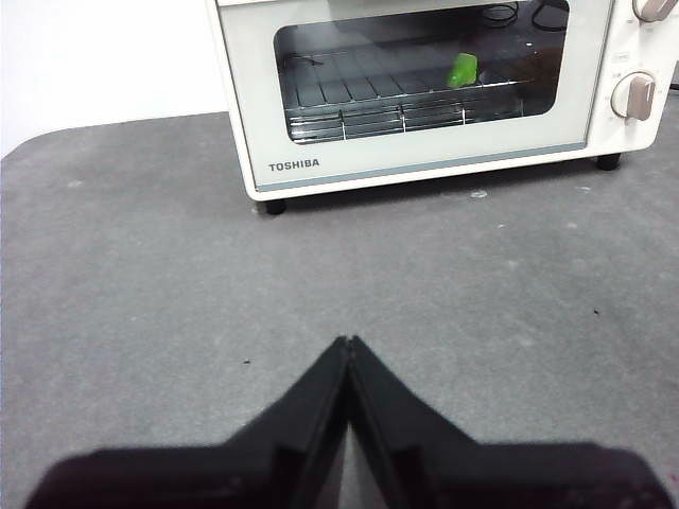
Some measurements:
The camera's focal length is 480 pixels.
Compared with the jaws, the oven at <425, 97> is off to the right.
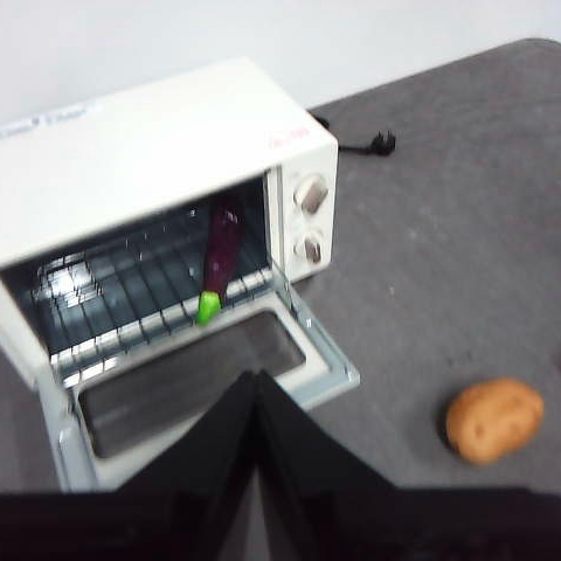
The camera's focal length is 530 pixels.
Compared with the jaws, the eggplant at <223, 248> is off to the left.
